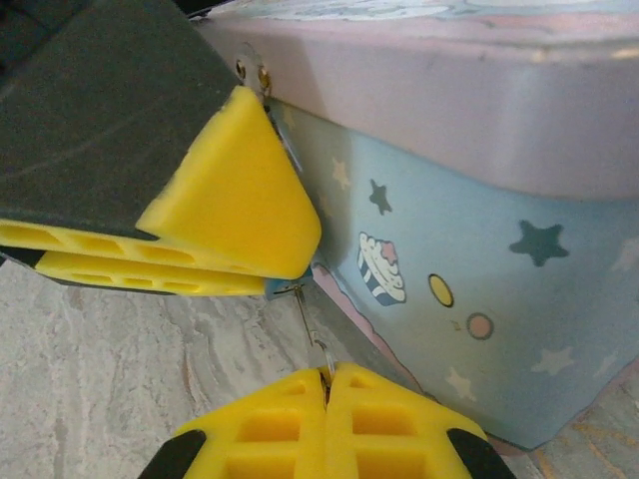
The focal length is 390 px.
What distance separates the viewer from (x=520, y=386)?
7.1 centimetres

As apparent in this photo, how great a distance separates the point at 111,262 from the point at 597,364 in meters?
0.107

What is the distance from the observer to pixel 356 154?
0.075 m

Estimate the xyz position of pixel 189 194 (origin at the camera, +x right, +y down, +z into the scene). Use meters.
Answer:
(-0.023, -0.008, 0.068)

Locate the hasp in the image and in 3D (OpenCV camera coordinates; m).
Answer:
(255, 75), at (-0.016, -0.040, 0.094)

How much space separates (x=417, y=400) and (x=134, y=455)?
127mm

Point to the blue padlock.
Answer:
[274, 288]

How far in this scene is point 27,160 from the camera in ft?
0.199

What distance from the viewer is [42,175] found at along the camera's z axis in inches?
2.40

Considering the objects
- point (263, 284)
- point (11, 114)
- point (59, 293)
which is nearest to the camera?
point (11, 114)

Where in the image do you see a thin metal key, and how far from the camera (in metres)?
(309, 324), 0.166 metres

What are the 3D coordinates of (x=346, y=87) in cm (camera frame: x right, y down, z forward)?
(0.4, -2.6, 6.6)

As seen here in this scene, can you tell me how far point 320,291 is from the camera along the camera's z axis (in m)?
0.176

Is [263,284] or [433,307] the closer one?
[433,307]

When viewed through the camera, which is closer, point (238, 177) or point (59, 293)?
point (238, 177)

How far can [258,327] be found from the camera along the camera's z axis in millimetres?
171

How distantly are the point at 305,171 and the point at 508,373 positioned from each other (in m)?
0.064

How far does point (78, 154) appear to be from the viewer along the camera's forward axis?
0.208ft

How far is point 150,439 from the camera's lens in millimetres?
150

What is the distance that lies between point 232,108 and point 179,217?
0.023 meters
